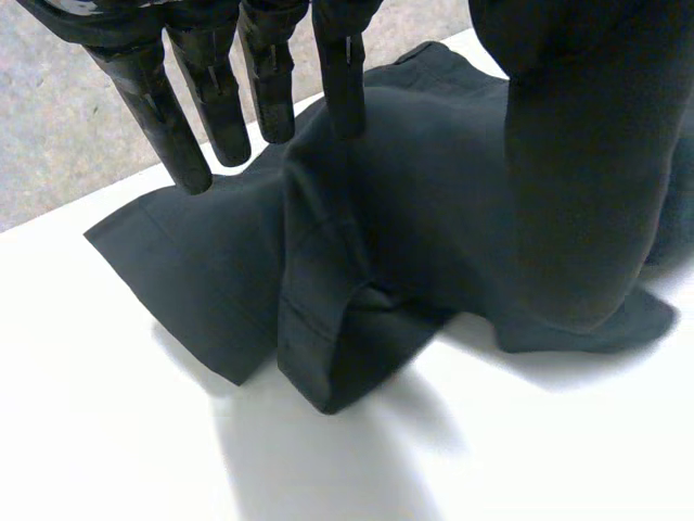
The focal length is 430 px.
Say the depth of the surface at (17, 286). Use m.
About 0.448 metres.

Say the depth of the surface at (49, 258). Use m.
About 0.483 metres.

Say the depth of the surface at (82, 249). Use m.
About 0.485 metres.

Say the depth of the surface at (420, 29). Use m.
About 0.761 metres.

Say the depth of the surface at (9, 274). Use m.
About 0.472 metres.

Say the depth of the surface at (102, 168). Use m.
About 0.619 metres.

